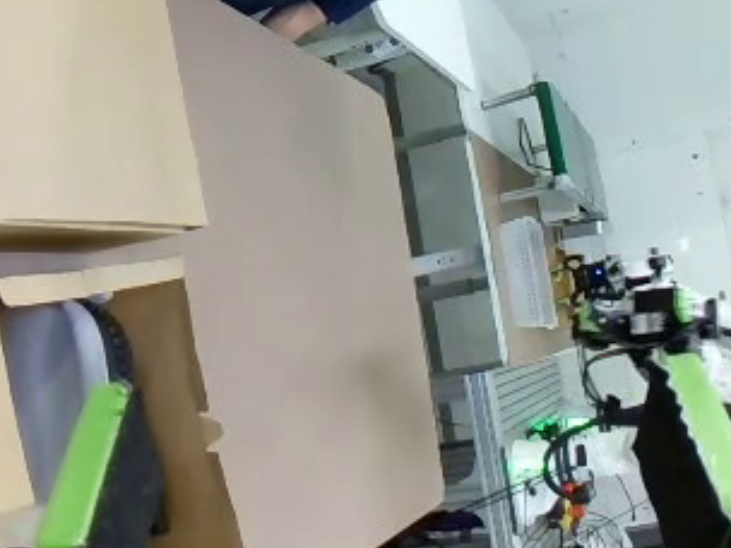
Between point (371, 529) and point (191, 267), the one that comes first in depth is point (191, 267).
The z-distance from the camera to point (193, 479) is 23.2 inches.
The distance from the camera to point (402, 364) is 44.7 inches.
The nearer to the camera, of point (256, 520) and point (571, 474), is point (256, 520).
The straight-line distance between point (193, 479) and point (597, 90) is 129.0 inches.
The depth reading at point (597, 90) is 139.3 inches.
